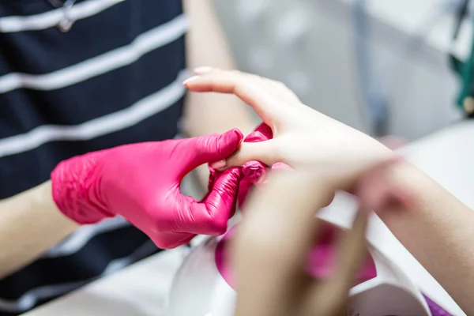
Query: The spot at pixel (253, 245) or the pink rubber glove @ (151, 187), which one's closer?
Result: The spot at pixel (253, 245), it seems.
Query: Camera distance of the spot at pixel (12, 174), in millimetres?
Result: Close to 890mm.
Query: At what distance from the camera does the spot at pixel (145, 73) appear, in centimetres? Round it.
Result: 97cm or so.
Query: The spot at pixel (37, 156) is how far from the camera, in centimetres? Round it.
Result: About 91cm.
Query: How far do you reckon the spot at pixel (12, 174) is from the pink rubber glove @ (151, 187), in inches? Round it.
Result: 9in
